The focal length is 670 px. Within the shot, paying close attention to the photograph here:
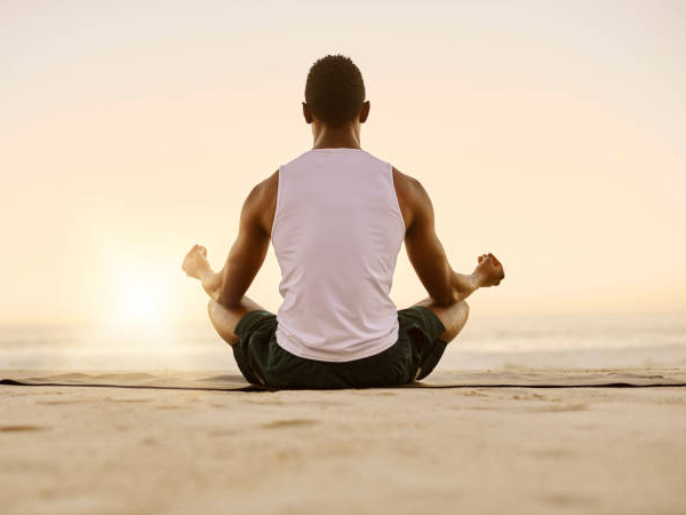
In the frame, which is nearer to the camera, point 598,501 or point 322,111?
point 598,501

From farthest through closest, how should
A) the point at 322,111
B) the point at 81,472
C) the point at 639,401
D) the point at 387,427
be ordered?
the point at 322,111
the point at 639,401
the point at 387,427
the point at 81,472

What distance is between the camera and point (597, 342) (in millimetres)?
17602

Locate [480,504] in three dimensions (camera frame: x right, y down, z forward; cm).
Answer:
(24, 43, 117)

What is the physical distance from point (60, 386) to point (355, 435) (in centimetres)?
214

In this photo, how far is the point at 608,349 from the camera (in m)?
13.8

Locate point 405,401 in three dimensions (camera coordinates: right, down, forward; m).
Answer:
(0.23, 0.53, 2.46)

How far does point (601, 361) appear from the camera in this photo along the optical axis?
36.3 ft

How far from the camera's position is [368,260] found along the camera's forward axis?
2.83 m

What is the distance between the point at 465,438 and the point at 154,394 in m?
1.57

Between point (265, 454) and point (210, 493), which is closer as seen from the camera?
point (210, 493)

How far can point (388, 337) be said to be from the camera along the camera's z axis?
296cm

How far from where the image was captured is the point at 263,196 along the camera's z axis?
2976 millimetres

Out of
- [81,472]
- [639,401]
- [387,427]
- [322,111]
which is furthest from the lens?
[322,111]

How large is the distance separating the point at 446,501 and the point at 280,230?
185 centimetres

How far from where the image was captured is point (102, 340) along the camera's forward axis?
21.6m

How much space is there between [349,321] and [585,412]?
1042 millimetres

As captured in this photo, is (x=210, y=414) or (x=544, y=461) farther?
(x=210, y=414)

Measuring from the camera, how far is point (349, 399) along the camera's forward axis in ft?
8.05

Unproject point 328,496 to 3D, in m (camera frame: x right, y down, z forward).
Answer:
(-0.03, 0.44, 1.23)

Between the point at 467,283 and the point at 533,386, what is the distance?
617mm

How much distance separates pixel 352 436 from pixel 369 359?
47.2 inches

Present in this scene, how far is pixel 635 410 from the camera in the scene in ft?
7.37
